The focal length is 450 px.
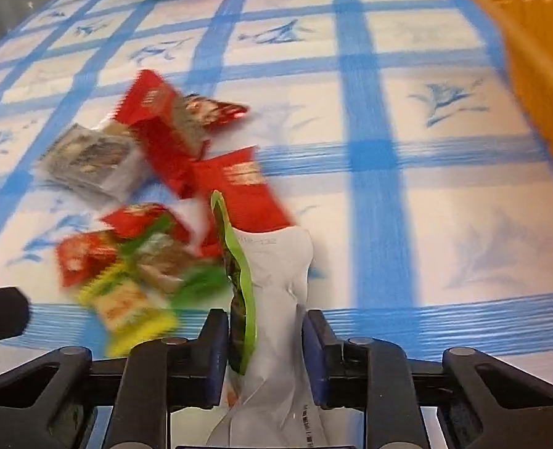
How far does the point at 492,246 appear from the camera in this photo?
7.71 inches

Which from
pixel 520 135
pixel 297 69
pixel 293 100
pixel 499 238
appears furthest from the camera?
pixel 297 69

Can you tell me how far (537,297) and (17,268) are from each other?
26.3cm

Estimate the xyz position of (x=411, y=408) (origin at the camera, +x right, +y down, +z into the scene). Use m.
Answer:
(0.022, 0.030, 0.070)

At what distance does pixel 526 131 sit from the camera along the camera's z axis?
0.247 metres

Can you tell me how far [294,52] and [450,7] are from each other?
0.549 feet

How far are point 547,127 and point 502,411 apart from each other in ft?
0.690

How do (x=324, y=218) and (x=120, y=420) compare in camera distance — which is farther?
(x=324, y=218)

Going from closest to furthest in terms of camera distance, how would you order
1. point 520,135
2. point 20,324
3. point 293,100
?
point 20,324
point 520,135
point 293,100

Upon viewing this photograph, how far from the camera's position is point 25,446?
2.13 inches

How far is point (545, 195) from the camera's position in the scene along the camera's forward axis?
21.1 cm

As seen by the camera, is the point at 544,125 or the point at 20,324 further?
the point at 544,125

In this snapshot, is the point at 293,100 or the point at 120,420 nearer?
the point at 120,420

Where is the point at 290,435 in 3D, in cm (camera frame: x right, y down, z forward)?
(0.4, 5.8, 11.9)

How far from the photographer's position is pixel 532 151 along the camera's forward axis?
0.235 metres

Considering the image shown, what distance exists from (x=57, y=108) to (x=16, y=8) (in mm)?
641

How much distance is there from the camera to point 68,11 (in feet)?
1.890

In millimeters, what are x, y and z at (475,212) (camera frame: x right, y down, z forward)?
(97, -6, 211)

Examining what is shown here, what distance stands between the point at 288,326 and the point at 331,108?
0.618 ft

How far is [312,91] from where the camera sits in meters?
0.305

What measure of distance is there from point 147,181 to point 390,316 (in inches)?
6.30

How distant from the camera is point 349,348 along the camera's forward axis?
0.325 ft

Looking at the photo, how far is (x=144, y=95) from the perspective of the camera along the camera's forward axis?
0.234m
